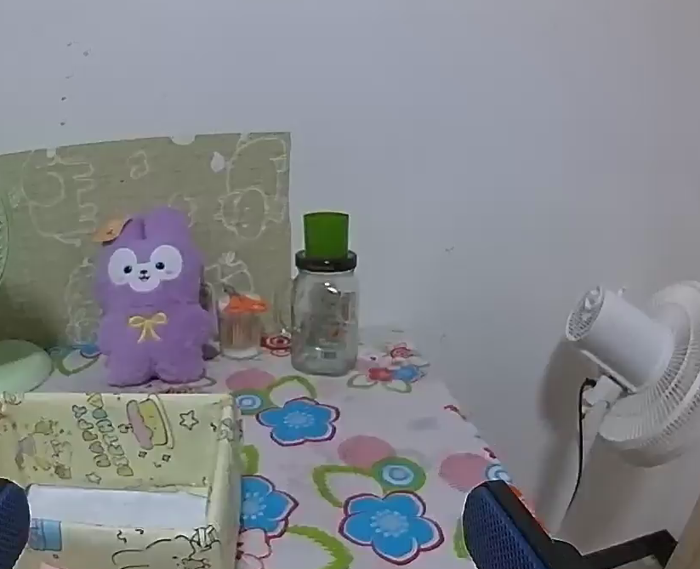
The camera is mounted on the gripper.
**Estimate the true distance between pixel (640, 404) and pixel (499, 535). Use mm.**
The distance is about 718 millimeters.

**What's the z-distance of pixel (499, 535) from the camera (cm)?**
I'd estimate 9.2 centimeters.

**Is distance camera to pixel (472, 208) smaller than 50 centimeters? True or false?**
False

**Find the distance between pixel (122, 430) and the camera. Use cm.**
Somewhere near 36.0 centimeters.

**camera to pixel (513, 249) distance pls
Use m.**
Maybe 0.795 meters.

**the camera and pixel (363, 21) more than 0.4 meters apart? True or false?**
True

